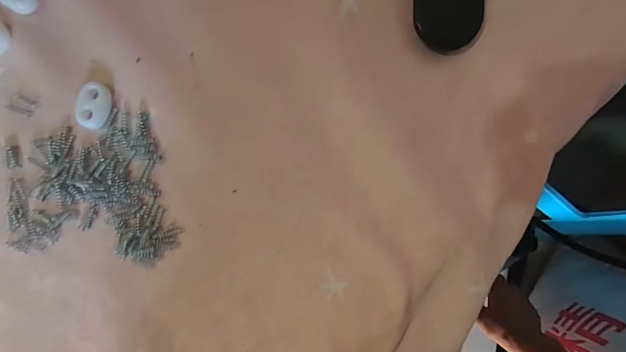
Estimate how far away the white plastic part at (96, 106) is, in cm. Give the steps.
Edges: (94, 81), (94, 130)
Real size ≈ 2.4 cm
Apparent size = 130 − 81 = 49 px
Focal length ≈ 330 px
Distance = focal length × real size / apparent size = 330 × 2.4 / 49 = 16.2 cm
